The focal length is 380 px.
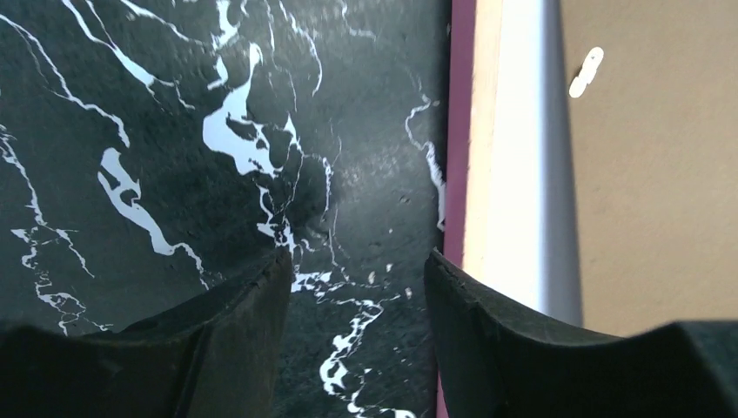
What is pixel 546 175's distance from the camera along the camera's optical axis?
0.785 feet

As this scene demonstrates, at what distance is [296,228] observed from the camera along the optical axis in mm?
192

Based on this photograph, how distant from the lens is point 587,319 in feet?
0.904

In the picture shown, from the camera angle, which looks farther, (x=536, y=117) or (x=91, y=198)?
(x=536, y=117)

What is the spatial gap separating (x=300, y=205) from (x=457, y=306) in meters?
0.112

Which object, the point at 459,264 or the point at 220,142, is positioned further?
the point at 459,264

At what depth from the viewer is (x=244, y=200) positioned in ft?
0.587

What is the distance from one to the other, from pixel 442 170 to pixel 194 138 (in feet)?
0.421

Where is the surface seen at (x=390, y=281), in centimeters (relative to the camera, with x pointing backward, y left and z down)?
(-22.2, -1.7, 4.1)

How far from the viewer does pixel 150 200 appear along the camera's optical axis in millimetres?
165

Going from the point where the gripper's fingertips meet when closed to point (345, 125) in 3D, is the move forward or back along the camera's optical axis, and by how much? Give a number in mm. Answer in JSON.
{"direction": "forward", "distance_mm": 36}

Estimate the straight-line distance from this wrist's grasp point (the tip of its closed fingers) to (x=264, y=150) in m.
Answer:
0.069

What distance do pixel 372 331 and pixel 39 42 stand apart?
205 mm

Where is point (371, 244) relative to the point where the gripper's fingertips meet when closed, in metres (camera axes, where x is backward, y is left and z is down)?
(-0.061, -0.007, 0.000)

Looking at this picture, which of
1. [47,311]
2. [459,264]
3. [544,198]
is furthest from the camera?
[544,198]

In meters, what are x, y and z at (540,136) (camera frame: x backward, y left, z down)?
(-0.229, -0.109, -0.047)

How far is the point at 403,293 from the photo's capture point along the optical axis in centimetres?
22.8

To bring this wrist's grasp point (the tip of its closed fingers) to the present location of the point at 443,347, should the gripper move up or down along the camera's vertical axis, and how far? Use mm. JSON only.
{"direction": "down", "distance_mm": 23}

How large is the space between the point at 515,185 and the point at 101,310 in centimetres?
23.2

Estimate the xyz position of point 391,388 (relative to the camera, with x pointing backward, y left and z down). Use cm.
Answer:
(-24.8, -1.9, 11.7)

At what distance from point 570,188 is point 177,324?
244 mm

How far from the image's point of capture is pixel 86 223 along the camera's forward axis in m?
0.158

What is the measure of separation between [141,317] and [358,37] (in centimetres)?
16.8

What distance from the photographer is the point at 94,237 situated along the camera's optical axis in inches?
6.34

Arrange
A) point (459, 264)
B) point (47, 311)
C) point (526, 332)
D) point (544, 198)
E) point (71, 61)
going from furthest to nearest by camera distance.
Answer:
point (544, 198) → point (459, 264) → point (47, 311) → point (71, 61) → point (526, 332)

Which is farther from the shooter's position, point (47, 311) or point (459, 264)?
point (459, 264)

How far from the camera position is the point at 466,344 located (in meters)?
0.090
